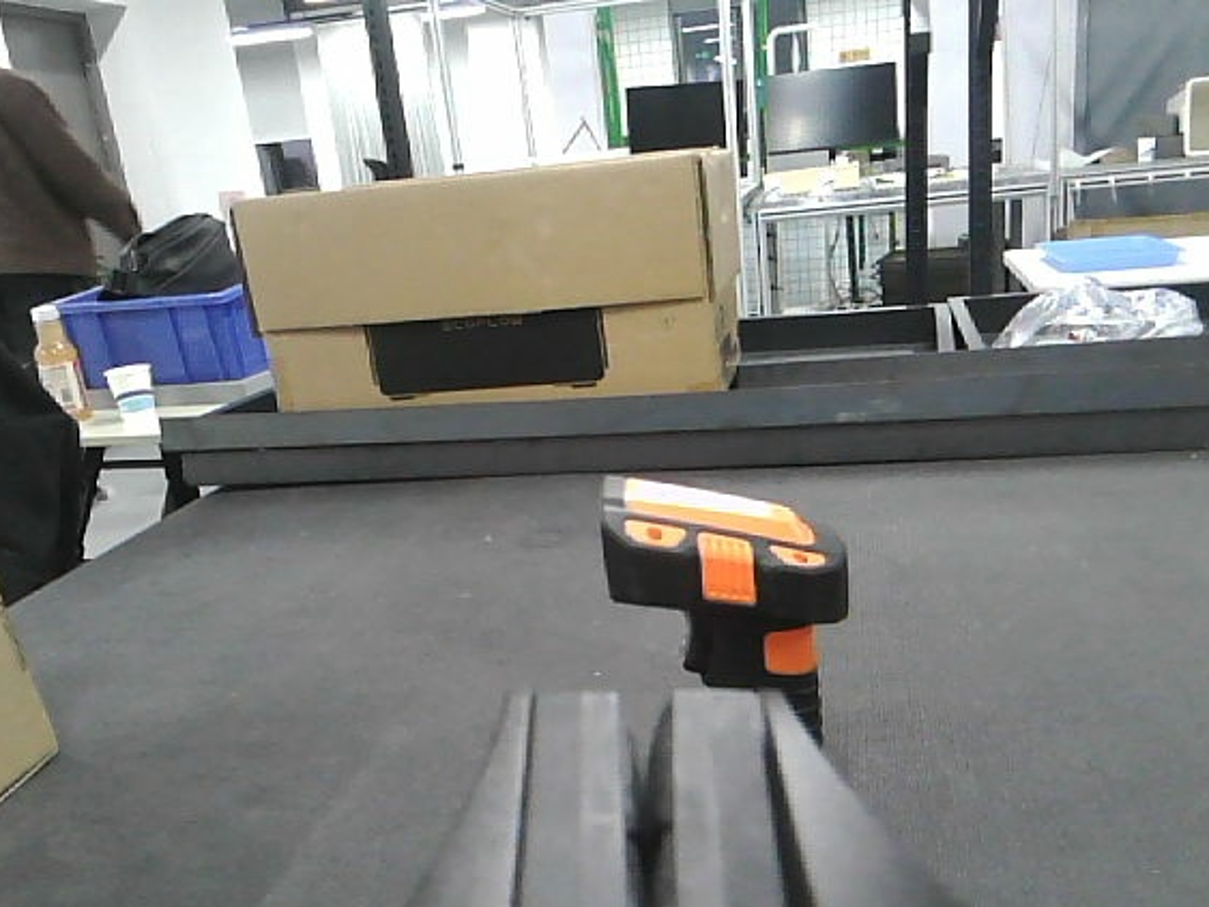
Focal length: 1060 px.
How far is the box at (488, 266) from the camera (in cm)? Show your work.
True span ≈ 22.3 cm
Opposite edges: (483, 174), (497, 399)
Span in pixels = sqrt((497 - 483)^2 + (399 - 174)^2) = 225 px
Distance = focal length * true span / span in pixels = 1060 * 22.3 / 225 = 105.1 cm
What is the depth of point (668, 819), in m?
0.090
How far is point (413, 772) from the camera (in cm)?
58.4
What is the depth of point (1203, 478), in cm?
86.9
